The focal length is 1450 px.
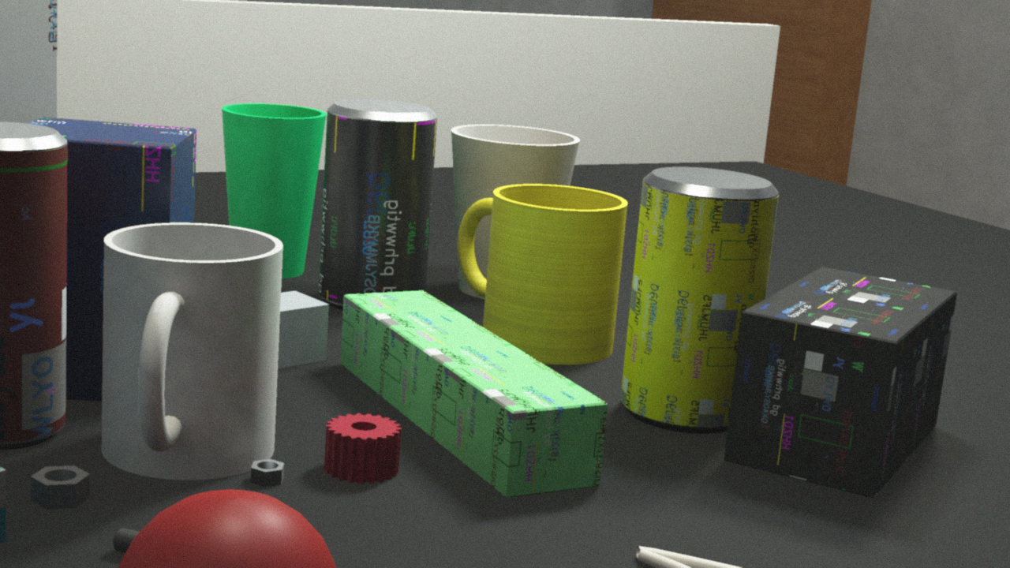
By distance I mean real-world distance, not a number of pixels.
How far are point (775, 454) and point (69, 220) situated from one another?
1.115 ft

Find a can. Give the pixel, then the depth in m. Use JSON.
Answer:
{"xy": [375, 198], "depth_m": 0.854}

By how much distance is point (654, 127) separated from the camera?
5.017 feet

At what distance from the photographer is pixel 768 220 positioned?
695 mm

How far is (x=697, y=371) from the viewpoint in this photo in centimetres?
69.9

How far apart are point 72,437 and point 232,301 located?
11.1 centimetres

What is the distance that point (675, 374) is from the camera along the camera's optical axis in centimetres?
70.2

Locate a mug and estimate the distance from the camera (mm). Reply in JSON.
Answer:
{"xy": [202, 353], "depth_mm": 592}

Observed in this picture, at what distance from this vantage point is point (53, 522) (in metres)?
0.554

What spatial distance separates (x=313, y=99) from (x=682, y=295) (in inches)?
27.64

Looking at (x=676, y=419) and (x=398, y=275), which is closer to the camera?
(x=676, y=419)

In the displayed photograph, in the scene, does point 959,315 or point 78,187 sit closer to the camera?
point 78,187

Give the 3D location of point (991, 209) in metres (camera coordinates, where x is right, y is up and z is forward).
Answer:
(1.349, 0.207, 4.032)

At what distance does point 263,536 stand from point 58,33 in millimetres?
880

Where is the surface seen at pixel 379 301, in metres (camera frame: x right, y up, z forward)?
(-0.065, -0.009, 0.756)

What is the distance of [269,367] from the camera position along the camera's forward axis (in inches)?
24.39

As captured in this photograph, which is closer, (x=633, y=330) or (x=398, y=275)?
(x=633, y=330)

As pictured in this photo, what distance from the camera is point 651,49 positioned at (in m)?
1.502

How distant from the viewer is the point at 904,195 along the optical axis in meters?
4.170
